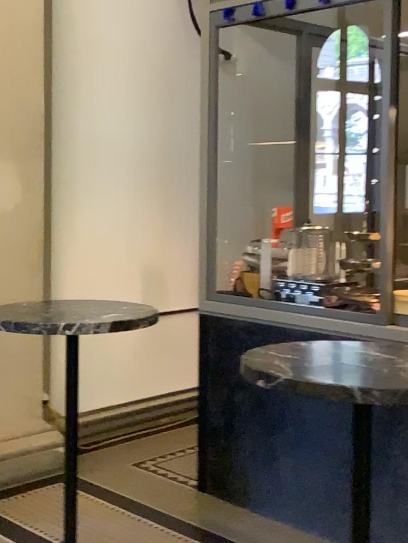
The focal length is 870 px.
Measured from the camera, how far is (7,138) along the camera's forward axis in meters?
4.58

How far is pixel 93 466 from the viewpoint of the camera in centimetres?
486

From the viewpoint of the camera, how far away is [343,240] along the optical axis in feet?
14.6

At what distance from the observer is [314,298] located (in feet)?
13.9

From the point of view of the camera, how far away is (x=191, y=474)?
15.6ft

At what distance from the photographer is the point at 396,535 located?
3.73 m

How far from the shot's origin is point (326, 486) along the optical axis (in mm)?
3995

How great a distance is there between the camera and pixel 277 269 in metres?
4.55

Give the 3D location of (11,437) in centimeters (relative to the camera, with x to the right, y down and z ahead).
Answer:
(-103, 88, 468)

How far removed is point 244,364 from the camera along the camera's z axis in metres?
2.32
